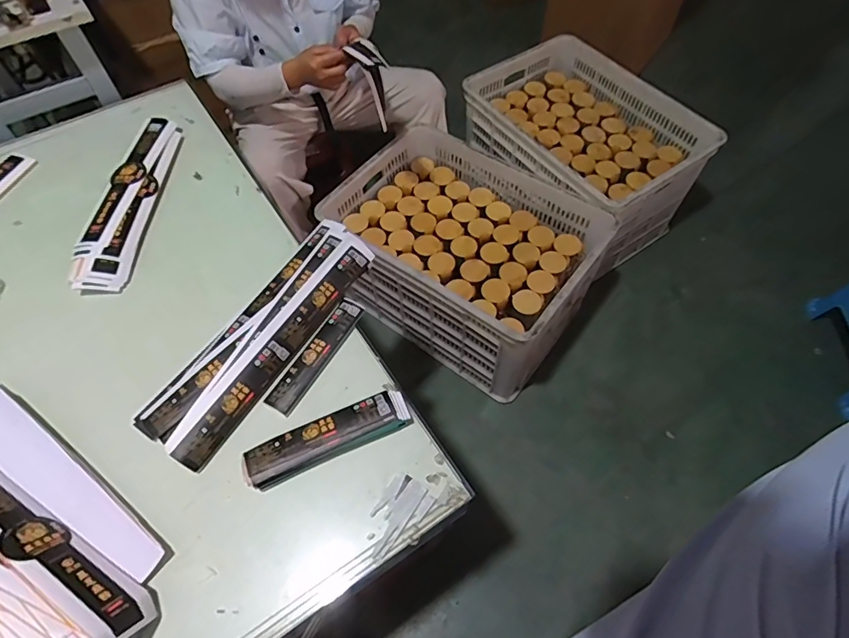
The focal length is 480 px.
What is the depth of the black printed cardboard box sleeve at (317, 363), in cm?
66.0
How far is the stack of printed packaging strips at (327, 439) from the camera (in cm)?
59.1
